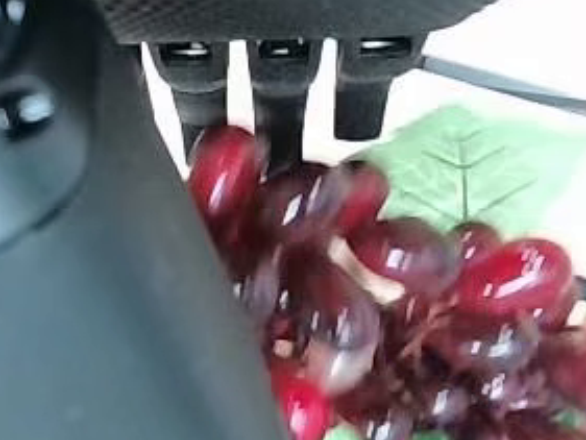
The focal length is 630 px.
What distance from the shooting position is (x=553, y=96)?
9.13 inches

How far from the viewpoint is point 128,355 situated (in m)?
0.060

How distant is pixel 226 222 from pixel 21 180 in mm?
75

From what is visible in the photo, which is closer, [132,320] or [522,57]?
[132,320]

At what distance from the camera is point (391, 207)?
19.8cm

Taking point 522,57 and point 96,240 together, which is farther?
point 522,57

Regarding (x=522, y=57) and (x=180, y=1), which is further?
(x=522, y=57)

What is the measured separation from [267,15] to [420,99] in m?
0.170

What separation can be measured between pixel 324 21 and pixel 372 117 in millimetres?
72

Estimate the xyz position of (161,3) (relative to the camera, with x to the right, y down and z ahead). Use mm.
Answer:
(-14, -24, 67)

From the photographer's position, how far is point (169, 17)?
7.2 centimetres

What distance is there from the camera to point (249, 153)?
131mm

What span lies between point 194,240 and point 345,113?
0.280 ft

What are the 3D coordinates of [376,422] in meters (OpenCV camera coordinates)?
(0.018, 0.045, 0.144)

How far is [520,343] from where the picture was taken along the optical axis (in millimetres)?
157

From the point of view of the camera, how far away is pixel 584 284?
0.785ft

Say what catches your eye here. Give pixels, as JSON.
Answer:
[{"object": "green leaf", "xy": [486, 167]}]

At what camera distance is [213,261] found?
0.231 ft
